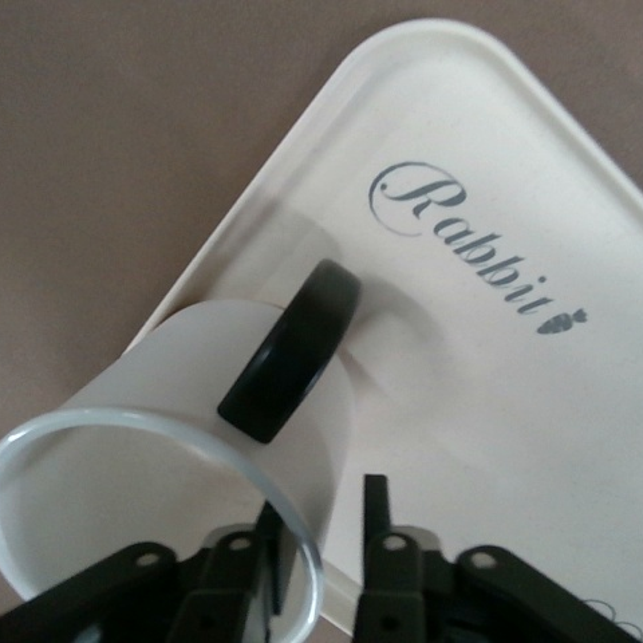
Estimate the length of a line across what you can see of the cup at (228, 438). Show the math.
Physical span ≈ 7.9 cm
Edges: (55, 410), (343, 457)
Span in pixels = sqrt((343 - 55)^2 + (457 - 410)^2) = 292 px
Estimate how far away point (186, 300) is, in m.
0.19
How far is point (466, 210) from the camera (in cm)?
16.9
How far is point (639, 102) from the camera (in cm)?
15.3
